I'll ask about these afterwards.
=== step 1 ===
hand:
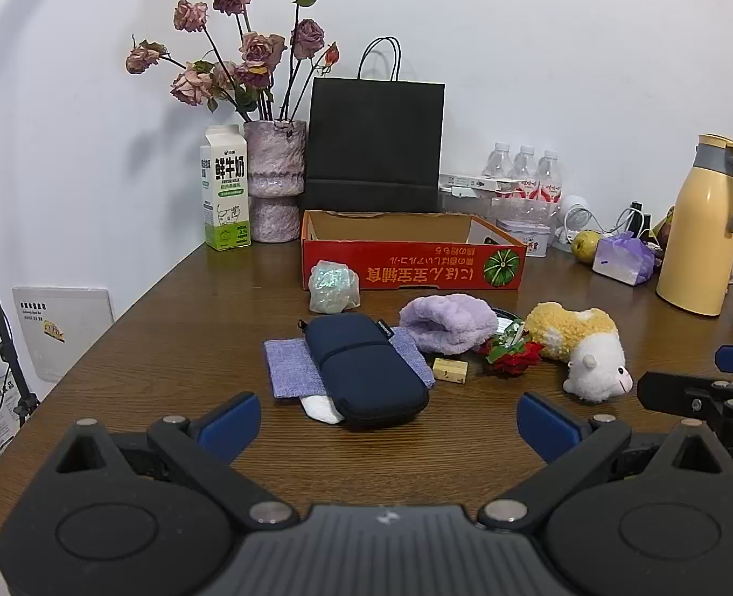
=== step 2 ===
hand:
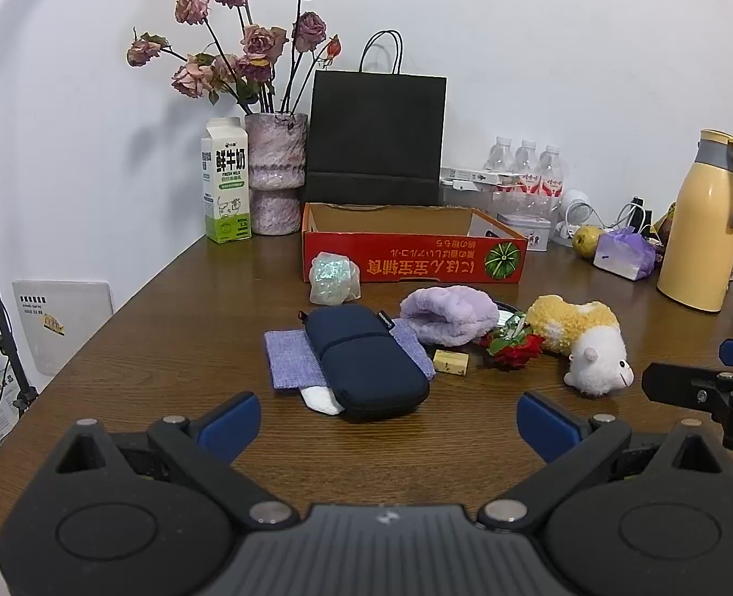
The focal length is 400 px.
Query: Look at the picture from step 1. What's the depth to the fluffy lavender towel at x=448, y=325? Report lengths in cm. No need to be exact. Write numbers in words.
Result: Thirty-five centimetres
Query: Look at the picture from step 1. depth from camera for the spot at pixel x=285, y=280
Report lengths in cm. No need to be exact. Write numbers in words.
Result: Fifty-eight centimetres
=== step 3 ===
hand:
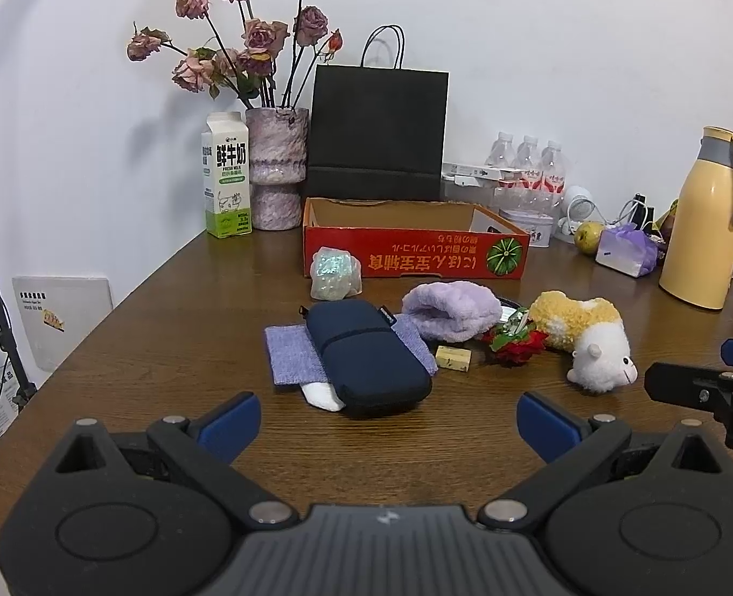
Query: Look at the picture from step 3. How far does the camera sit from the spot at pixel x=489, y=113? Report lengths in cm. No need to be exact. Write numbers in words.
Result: Seventy-eight centimetres
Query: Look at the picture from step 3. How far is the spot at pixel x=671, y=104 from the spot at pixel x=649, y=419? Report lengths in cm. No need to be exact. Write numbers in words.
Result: Ninety-six centimetres
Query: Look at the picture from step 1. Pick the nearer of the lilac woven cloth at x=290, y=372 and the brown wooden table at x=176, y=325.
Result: The lilac woven cloth
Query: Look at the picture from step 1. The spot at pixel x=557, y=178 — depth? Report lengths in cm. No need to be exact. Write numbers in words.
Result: Eighty-one centimetres
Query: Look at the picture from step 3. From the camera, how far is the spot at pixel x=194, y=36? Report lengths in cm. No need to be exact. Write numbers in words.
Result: Sixty-nine centimetres
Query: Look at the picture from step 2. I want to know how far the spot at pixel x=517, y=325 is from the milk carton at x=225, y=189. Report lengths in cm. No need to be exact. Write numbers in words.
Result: Fifty-six centimetres
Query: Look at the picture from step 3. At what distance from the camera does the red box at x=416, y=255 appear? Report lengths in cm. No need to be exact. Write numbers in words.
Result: Fifty-four centimetres
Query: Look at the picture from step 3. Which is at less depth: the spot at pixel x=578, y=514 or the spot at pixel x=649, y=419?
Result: The spot at pixel x=578, y=514
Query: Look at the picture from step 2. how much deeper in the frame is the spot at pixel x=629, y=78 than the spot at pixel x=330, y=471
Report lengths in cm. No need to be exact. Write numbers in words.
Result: Forty-nine centimetres
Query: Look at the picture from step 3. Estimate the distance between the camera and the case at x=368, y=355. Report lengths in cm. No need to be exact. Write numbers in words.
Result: Thirty centimetres
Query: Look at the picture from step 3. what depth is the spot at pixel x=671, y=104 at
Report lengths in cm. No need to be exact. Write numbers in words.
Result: Seventy-four centimetres
